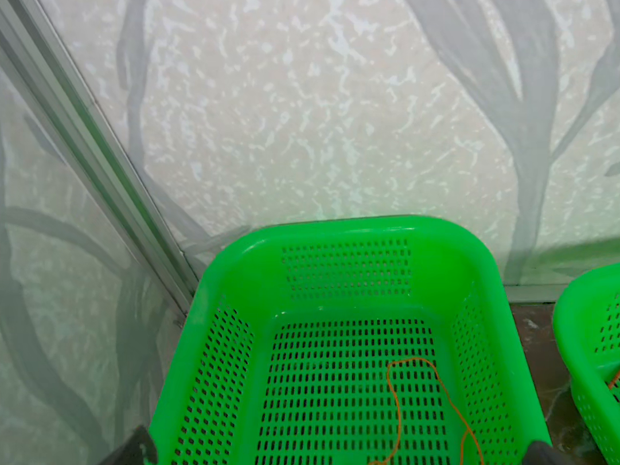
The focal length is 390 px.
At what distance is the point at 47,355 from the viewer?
12.72 inches

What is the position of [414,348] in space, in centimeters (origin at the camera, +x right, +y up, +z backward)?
(10.6, -10.9, -37.8)

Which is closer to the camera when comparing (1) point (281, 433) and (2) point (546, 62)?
(2) point (546, 62)

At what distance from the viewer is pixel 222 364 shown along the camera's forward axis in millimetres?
353

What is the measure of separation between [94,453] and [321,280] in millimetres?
258

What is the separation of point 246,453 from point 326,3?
1.140 feet

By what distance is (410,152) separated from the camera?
342 millimetres

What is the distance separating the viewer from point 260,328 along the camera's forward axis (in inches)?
16.52

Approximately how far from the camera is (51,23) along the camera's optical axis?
11.99 inches

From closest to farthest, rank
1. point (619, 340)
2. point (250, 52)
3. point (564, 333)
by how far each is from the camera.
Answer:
point (564, 333) < point (250, 52) < point (619, 340)

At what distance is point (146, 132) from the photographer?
1.177ft

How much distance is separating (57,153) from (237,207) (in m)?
0.157

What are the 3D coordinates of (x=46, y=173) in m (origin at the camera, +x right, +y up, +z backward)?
(-0.214, 0.045, -0.330)

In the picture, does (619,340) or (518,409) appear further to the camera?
(619,340)

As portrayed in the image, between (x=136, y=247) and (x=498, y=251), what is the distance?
1.262ft

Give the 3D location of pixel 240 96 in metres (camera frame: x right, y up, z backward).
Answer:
(-0.056, 0.105, -0.326)

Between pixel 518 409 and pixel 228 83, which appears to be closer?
pixel 518 409

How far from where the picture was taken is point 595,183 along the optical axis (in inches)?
13.30

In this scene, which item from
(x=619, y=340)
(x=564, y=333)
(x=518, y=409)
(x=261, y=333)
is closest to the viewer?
(x=518, y=409)

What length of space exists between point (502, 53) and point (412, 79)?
66 mm

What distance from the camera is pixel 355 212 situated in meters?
0.395

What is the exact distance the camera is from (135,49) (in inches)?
12.21

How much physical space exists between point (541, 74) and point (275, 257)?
0.903 ft
